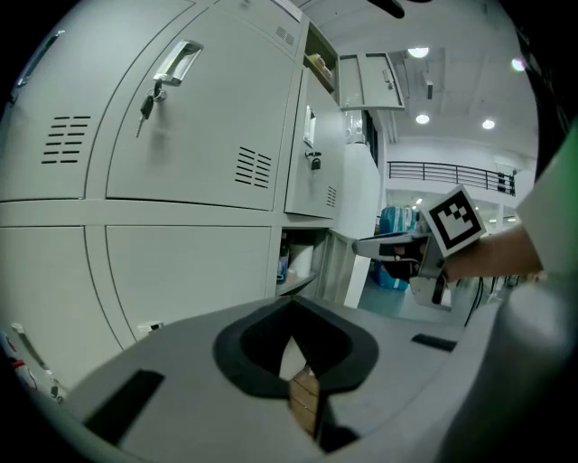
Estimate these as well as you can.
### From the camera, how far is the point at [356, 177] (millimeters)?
500 mm

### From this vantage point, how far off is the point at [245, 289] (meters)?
0.248 m

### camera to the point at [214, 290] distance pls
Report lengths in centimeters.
20.1 cm

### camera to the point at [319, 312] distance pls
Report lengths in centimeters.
7.9 cm

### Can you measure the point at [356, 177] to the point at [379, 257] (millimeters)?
424 mm

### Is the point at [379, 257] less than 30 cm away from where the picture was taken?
yes

